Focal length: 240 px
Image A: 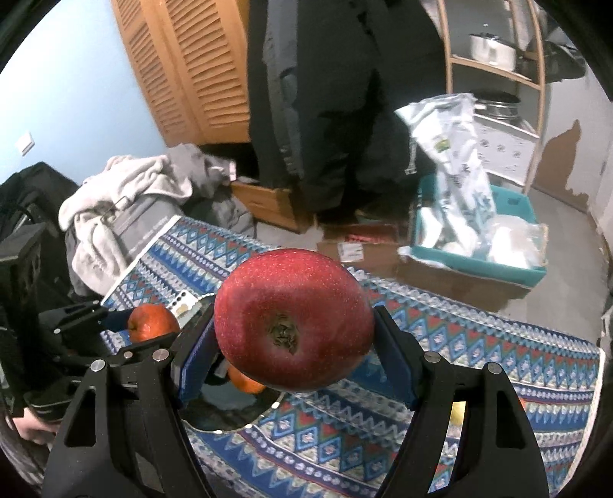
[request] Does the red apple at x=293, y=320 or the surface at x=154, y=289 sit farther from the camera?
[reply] Probably the surface at x=154, y=289.
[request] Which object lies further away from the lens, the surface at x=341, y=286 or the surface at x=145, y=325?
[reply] the surface at x=145, y=325
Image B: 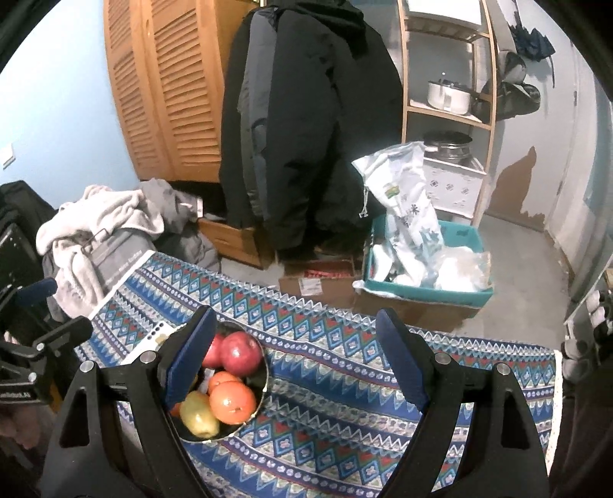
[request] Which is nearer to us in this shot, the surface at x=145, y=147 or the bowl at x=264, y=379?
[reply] Going with the bowl at x=264, y=379.
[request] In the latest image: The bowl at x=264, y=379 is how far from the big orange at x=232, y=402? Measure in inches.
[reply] 2.8 inches or so.
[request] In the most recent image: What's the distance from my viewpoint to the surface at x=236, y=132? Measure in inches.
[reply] About 22.9 inches.
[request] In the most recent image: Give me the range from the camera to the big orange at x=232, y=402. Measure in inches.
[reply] I'd estimate 10.1 inches.
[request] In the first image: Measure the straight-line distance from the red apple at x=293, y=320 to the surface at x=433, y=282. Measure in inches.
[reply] Just about 19.8 inches.
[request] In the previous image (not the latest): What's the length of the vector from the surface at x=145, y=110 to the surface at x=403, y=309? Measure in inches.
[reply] About 53.3 inches.
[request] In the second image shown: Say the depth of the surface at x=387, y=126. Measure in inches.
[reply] It's about 22.0 inches away.
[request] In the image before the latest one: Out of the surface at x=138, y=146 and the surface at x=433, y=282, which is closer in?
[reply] Pretty sure it's the surface at x=433, y=282.
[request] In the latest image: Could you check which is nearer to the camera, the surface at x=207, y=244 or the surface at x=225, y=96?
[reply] Should be the surface at x=225, y=96.
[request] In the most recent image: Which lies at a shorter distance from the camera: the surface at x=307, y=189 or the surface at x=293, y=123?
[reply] The surface at x=293, y=123 is closer.
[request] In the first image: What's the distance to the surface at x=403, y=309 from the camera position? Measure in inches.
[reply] About 12.8 inches.
